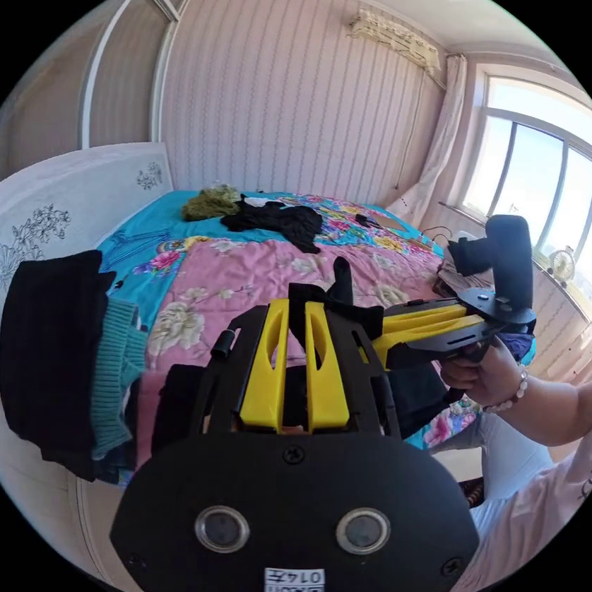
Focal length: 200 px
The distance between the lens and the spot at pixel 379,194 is 209.6 centimetres.
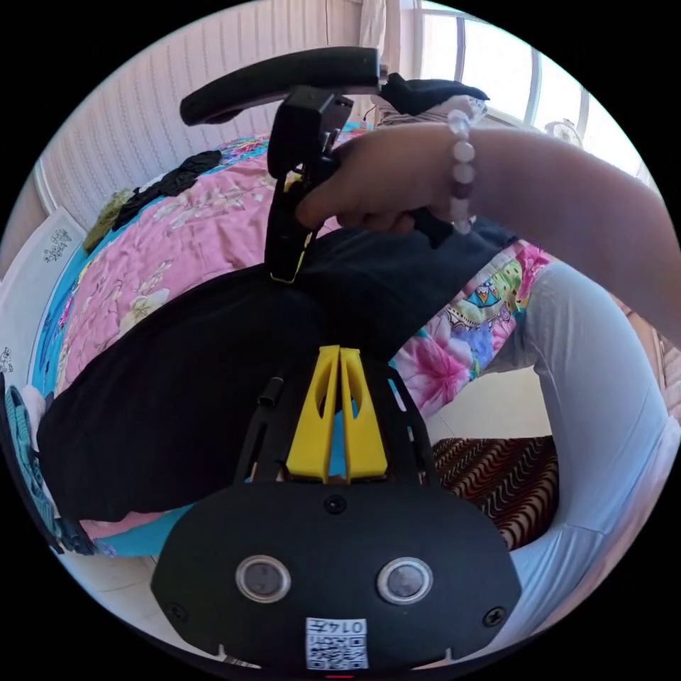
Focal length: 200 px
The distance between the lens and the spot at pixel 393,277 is 20.3 centimetres.
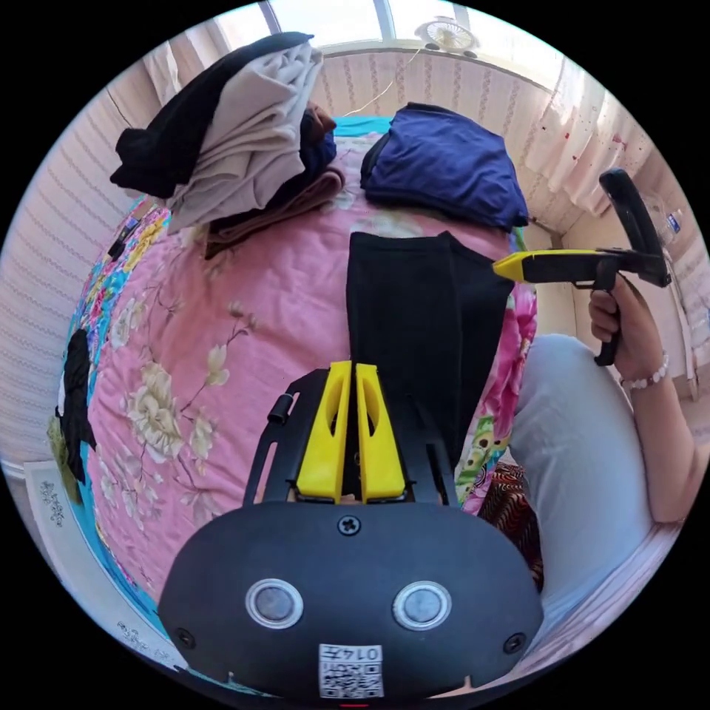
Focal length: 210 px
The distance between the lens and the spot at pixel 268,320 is 24.3 centimetres.
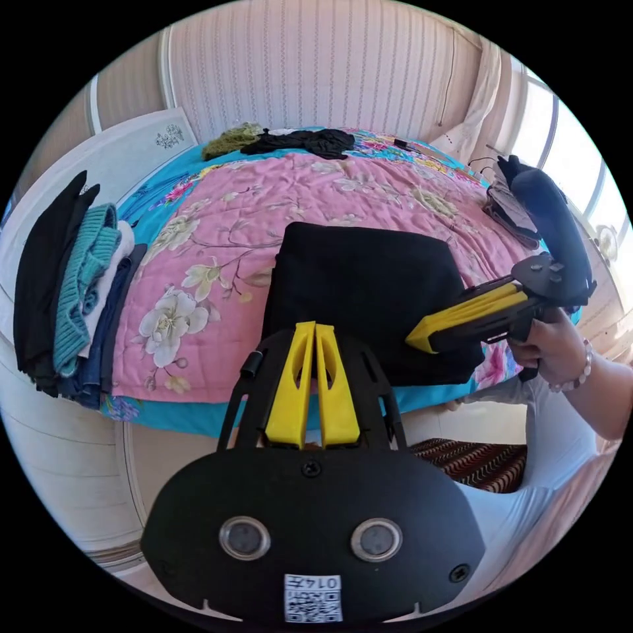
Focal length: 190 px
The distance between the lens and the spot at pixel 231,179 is 48.2 centimetres.
